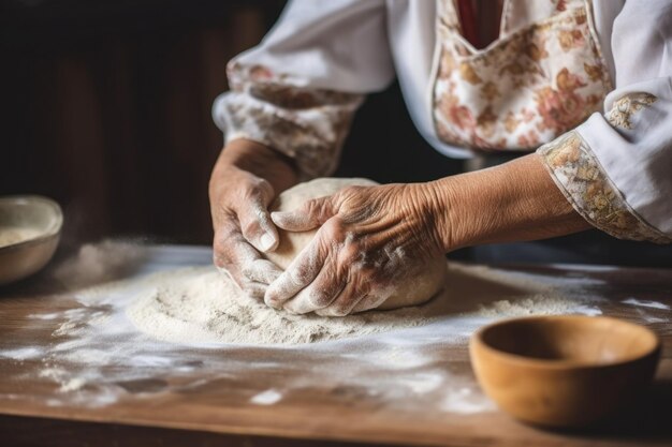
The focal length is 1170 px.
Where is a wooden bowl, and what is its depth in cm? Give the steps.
Position in the image: (564, 367)
Opposite edges: (473, 369), (656, 364)
Apparent size = sqrt((656 - 473)^2 + (369 - 364)^2) = 183 px
Real size ≈ 13.9 cm
Depth = focal length * real size / apparent size = 1170 * 13.9 / 183 = 88.9 cm
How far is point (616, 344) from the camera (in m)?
0.920
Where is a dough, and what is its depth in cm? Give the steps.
Position in the image: (302, 240)
Opposite edges: (276, 199), (435, 294)
Apparent size = sqrt((435 - 276)^2 + (294 - 199)^2) = 185 px
Real size ≈ 18.8 cm
Depth = focal length * real size / apparent size = 1170 * 18.8 / 185 = 118.9 cm
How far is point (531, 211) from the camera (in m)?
1.127
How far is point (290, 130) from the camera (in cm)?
140.8
